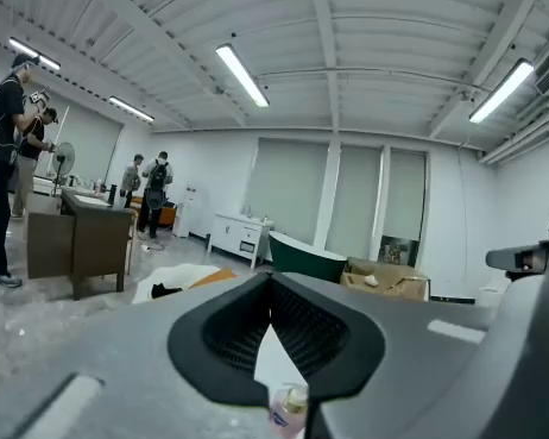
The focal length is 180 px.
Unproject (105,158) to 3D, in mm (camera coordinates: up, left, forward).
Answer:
(1605, 5132, 3952)

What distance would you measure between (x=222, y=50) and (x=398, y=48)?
192.3 centimetres

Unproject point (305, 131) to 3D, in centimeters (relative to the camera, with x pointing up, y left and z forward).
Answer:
(179.0, -66.5, 336.7)

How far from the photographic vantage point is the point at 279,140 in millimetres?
3651

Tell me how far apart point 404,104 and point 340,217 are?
216.8 cm

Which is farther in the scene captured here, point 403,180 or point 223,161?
point 223,161

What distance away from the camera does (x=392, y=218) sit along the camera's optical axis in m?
2.900

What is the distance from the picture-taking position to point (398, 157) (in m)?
2.854

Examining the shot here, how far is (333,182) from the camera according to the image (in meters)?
3.216

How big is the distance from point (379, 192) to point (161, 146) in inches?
239.84

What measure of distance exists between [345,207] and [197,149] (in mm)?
3863

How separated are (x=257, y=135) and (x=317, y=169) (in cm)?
159.6

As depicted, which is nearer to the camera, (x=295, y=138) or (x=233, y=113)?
(x=233, y=113)

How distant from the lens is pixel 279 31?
4.219 feet

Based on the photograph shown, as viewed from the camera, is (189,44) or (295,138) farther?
(295,138)

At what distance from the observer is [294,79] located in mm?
2071

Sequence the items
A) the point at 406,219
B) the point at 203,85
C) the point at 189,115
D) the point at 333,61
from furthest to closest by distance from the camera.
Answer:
the point at 189,115 → the point at 406,219 → the point at 203,85 → the point at 333,61

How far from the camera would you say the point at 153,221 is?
128.34 inches

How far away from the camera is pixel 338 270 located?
264.1 cm

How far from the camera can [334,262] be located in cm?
260.2

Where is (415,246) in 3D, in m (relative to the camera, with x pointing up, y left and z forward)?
(-0.567, -2.461, 2.764)

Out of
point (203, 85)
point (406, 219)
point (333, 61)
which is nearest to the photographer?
point (333, 61)

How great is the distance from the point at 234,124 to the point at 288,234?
8.997 ft
